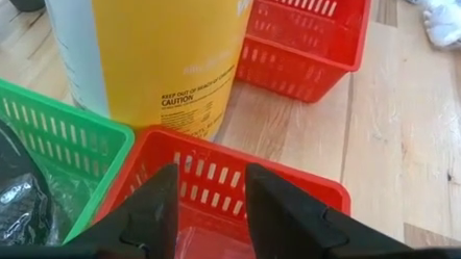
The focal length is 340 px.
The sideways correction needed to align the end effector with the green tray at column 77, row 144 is 7.9 cm left.
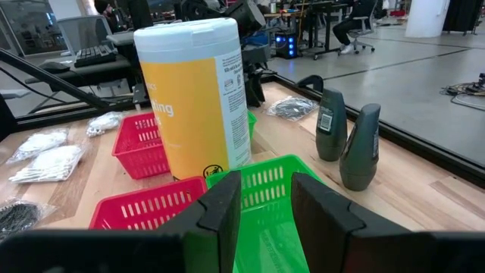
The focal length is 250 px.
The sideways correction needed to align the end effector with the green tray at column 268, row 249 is 1.5 cm right.
